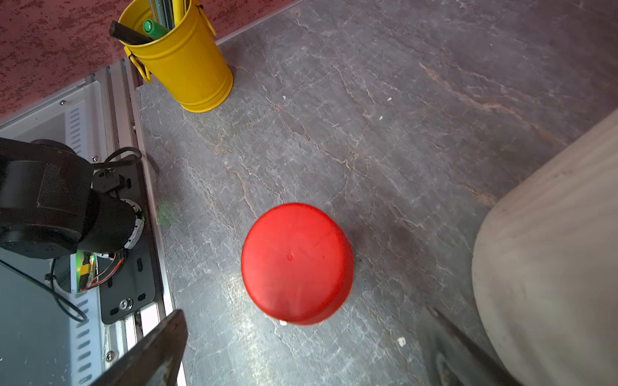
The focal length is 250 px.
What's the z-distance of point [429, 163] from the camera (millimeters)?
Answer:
Point [429, 163] is at a depth of 291 millimetres.
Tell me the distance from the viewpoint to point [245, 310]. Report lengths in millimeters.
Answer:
The distance from the camera to point [245, 310] is 269 millimetres.
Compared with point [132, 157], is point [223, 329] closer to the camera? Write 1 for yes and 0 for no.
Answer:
1
